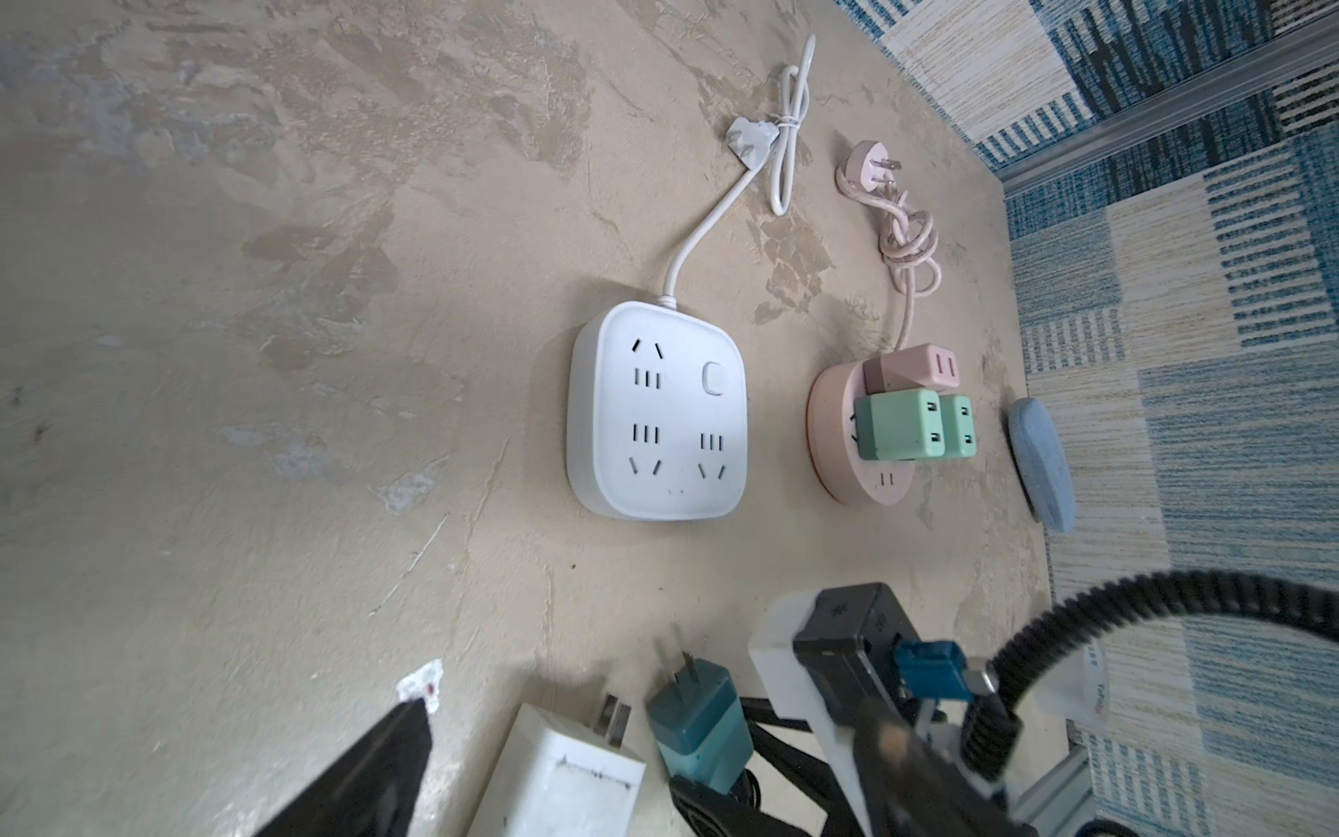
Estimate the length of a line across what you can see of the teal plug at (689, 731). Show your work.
True span ~ 4.6 cm
Edge pixels: (656, 742), (743, 716)
Span in pixels = sqrt((743 - 656)**2 + (742 - 716)**2) = 91 px
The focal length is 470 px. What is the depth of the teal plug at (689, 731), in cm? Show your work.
Depth = focal length * true span / span in pixels = 470 * 4.6 / 91 = 23.8 cm
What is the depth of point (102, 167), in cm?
15.0
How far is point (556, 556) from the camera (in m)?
0.217
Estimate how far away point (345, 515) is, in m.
0.174
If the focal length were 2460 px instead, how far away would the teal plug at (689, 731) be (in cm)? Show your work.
Depth = focal length * true span / span in pixels = 2460 * 4.6 / 91 = 124.4 cm
